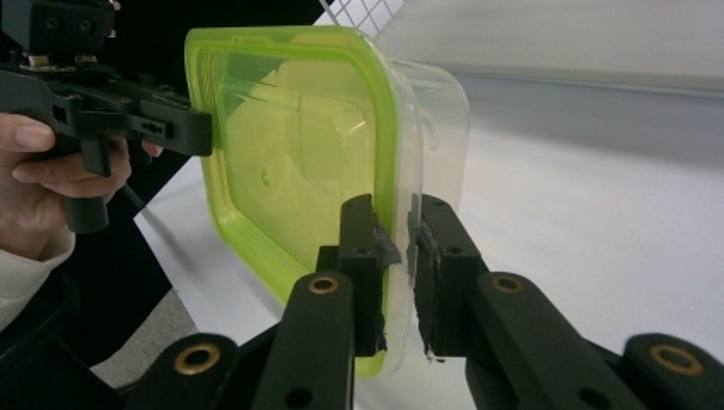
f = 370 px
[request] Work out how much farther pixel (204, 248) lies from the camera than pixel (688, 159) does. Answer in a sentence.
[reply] Pixel (204, 248) is farther by 181 millimetres.
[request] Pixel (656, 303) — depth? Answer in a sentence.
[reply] I'd say 166 millimetres.
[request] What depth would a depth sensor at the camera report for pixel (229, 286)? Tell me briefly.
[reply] Roughly 321 millimetres.
